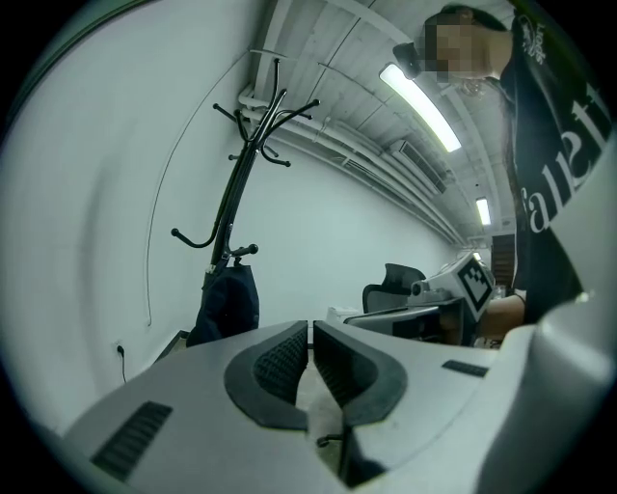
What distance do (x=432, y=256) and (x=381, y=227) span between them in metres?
1.95

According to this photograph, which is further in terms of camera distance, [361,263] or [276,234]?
[361,263]

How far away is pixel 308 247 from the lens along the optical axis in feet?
5.72

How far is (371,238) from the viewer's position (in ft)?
6.97

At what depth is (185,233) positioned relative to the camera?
1169 mm

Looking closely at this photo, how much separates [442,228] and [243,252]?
417.8 cm

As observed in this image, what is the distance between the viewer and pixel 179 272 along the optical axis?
46.56 inches

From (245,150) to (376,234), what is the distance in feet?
7.15

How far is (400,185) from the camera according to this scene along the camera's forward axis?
2031 mm

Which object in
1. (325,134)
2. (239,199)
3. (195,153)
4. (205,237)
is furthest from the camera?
(325,134)

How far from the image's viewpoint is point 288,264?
1.64 m

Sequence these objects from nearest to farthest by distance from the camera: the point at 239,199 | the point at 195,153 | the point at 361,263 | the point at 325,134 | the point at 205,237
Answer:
the point at 239,199, the point at 195,153, the point at 205,237, the point at 325,134, the point at 361,263

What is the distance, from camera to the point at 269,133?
0.39 meters

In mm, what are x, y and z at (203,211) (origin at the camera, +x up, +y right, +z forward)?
(374, -1125, 1324)

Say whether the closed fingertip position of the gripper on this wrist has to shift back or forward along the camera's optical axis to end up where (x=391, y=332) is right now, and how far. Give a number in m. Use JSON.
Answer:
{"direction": "forward", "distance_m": 0.024}

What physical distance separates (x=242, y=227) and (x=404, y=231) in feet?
8.87

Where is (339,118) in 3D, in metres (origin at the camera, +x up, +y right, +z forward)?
(1.663, 0.384, 1.496)

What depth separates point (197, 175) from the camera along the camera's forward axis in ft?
3.51

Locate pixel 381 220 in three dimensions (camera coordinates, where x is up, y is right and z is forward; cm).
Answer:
(43.7, 117.2, 223.5)

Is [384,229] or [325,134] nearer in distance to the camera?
[325,134]

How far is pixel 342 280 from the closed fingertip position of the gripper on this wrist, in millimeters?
1870

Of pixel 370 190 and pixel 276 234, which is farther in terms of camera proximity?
pixel 370 190

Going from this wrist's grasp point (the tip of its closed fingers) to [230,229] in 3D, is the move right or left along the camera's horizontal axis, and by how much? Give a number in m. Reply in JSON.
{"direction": "left", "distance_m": 0.218}

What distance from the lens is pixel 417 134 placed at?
1338mm

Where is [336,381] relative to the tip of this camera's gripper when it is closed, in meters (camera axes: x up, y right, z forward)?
(-0.033, 0.009, -0.037)

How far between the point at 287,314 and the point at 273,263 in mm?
612

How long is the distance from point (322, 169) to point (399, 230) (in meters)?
1.74
